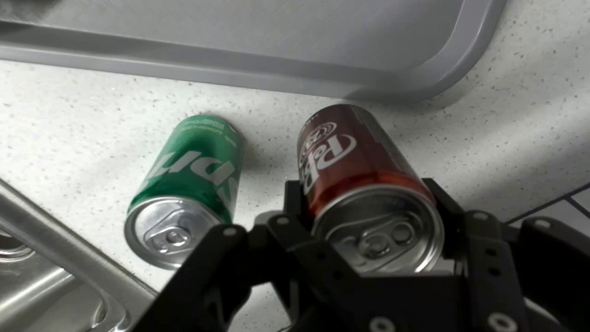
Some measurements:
Relative to the camera, the point at (507, 110) sits at a depth of twenty-seven centimetres.
The additional distance from the camera to the point at (148, 112), beyond the point at (69, 49), is four centimetres.
The estimated distance from the point at (69, 49) to the point at (507, 110) is thirty-two centimetres.
The point at (210, 14) sits twenty-two centimetres from the camera.
Measured in 3D, the distance from the point at (391, 69) to the point at (148, 112) is eighteen centimetres.
Measured in 3D, the distance from the point at (210, 14) to the point at (562, 36) is twenty-five centimetres.
